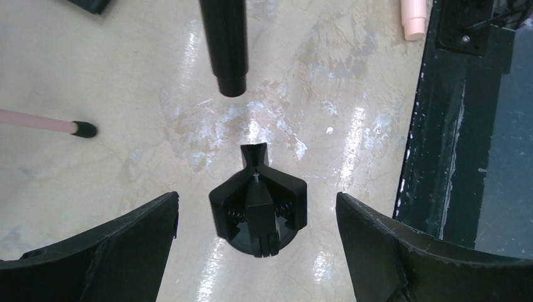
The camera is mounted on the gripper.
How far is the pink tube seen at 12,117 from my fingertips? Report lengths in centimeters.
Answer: 27.2
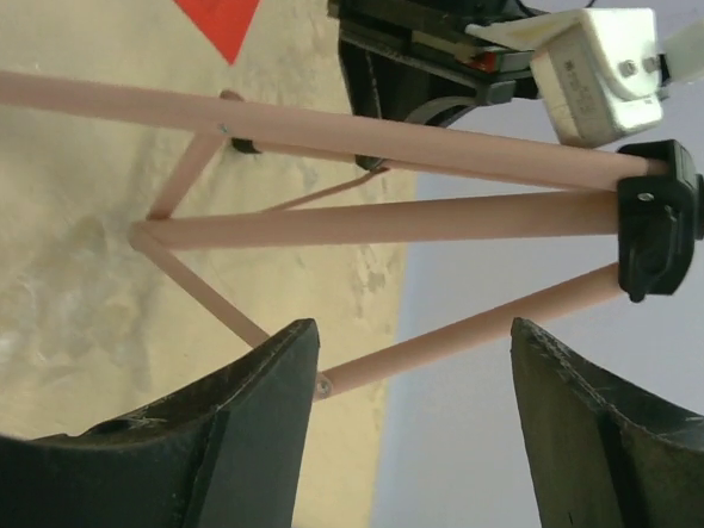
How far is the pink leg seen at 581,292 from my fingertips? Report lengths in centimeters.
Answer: 9.4
